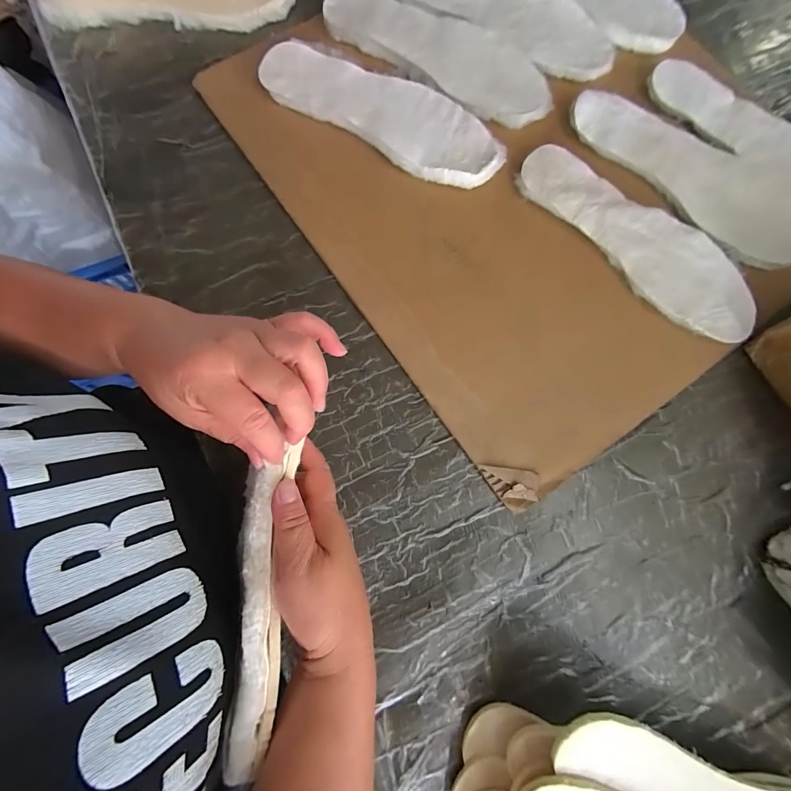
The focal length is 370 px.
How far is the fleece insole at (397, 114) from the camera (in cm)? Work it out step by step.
Edges: (269, 49), (497, 171)
Real size ~ 29.0 cm
Apparent size = sqrt((497 - 269)**2 + (171 - 49)**2) = 259 px
Distance from the camera = focal length * real size / apparent size = 370 * 29.0 / 259 = 41.4 cm
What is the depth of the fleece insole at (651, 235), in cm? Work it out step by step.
Edges: (526, 157), (753, 327)
Real size ~ 29.5 cm
Apparent size = sqrt((753 - 526)**2 + (327 - 157)**2) = 284 px
Distance from the camera = focal length * real size / apparent size = 370 * 29.5 / 284 = 38.4 cm
